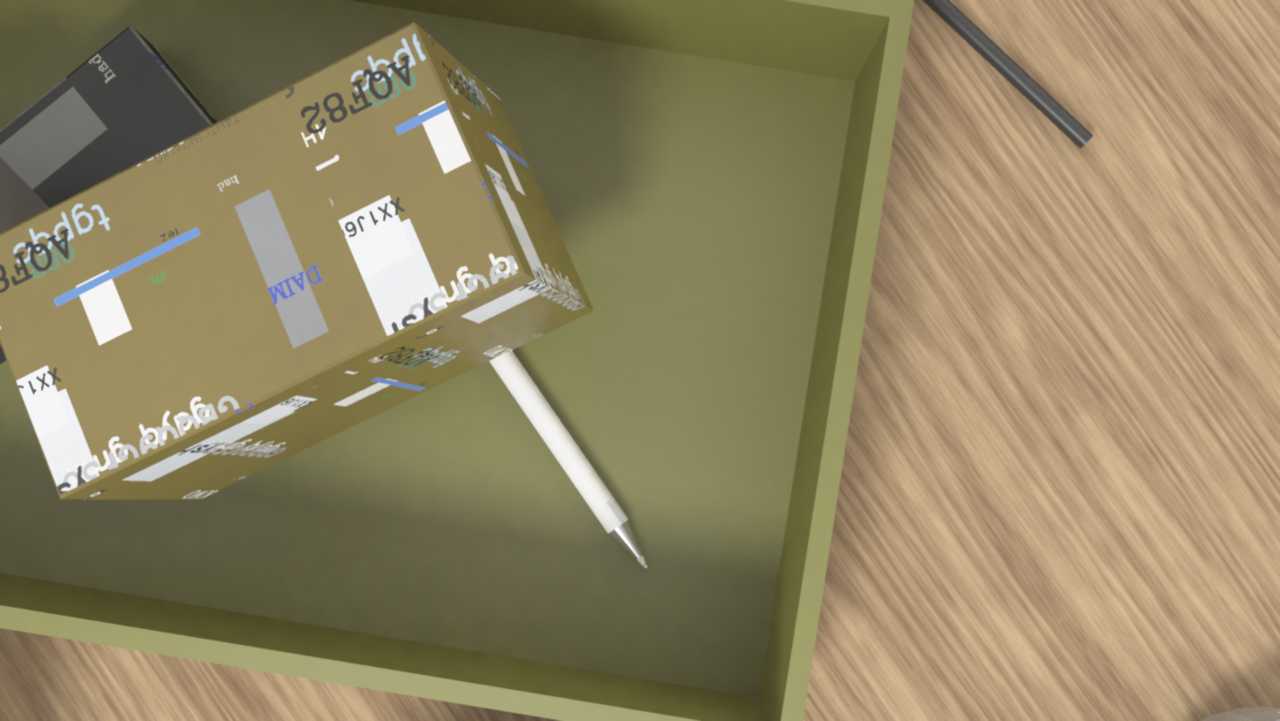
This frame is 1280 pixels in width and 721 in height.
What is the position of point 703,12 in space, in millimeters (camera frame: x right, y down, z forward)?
(18, -97, 471)

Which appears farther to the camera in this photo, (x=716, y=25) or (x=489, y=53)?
(x=489, y=53)

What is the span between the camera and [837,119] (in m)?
0.518

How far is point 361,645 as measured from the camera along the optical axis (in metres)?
0.475

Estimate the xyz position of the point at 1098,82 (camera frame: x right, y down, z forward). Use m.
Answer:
(0.141, -0.085, 0.522)

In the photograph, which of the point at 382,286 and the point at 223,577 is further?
the point at 223,577

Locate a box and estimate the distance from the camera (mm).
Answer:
(281, 277), 396 mm

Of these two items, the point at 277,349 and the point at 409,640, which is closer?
the point at 277,349

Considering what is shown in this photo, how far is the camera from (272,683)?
509 millimetres

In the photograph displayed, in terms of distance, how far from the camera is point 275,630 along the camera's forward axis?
1.563 ft

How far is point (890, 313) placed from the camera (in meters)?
0.517

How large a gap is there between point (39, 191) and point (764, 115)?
21.5cm

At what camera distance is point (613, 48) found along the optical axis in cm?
51.9

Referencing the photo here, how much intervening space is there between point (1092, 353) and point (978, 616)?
0.087 m

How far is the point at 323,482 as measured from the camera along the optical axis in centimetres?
51.0

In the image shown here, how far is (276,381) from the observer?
0.394 metres

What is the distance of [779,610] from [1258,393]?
0.534ft

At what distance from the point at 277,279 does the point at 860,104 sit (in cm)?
18.3
